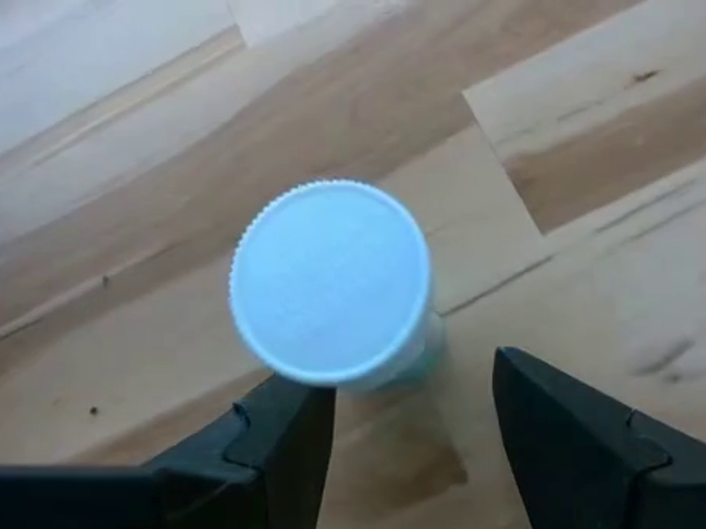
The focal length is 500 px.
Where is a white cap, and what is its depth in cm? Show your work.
Position in the image: (332, 257)
Endpoints: (330, 181), (330, 384)
Size in pixels = 384 - 181 = 203 px
True size ≈ 2.7 cm
Distance = focal length * true size / size in pixels = 500 * 2.7 / 203 = 6.7 cm
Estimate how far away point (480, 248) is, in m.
0.124
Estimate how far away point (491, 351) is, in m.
0.118
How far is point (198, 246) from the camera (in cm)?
13.8
